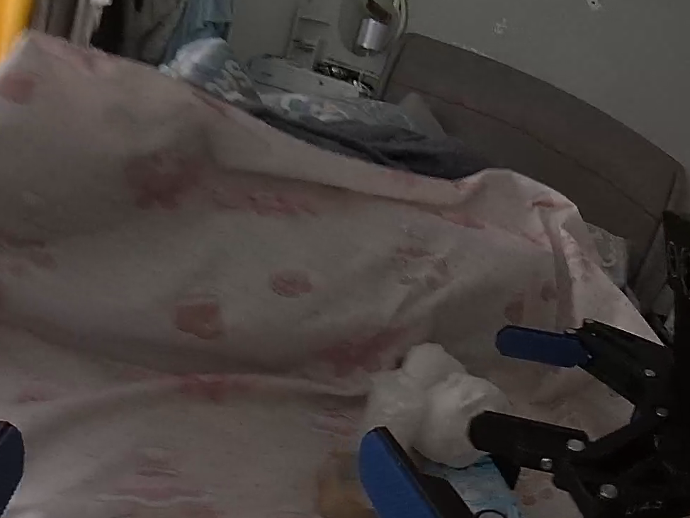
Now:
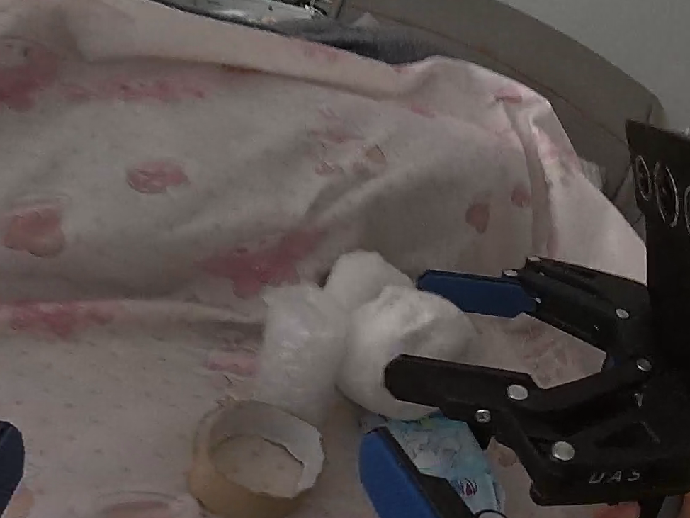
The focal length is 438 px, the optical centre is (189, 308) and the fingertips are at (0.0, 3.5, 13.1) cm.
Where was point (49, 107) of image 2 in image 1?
[196, 210]
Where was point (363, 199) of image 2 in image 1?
[432, 303]
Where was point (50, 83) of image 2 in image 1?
[191, 186]
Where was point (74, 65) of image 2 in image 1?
[210, 172]
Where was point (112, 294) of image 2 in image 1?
[250, 370]
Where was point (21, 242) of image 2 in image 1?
[189, 327]
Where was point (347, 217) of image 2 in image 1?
[420, 317]
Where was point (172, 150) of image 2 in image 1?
[300, 262]
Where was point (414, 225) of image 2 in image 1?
[466, 321]
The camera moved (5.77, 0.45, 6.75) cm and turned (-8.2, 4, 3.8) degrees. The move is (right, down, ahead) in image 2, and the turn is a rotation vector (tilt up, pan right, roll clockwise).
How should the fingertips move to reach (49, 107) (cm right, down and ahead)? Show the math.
In image 1: (196, 210)
Lens distortion: too large to triangulate
Estimated depth ≈ 21.6 cm
Right of the camera ≈ -7.8 cm
Down from the camera ≈ -11.2 cm
Offset = (right, down, depth) - fingertips = (-7.8, -11.2, 21.6) - (0.0, 3.5, 13.1) = (-7.8, -14.7, 8.5) cm
Between the fingers? no
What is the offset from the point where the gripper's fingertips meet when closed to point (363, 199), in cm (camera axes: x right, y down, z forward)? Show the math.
In image 1: (432, 303)
Lens distortion: too large to triangulate
Estimated depth ≈ 21.7 cm
Right of the camera ≈ 9.3 cm
Down from the camera ≈ -5.8 cm
Offset = (right, down, depth) - fingertips = (9.3, -5.8, 21.7) - (0.0, 3.5, 13.1) = (9.3, -9.3, 8.6) cm
Between the fingers? no
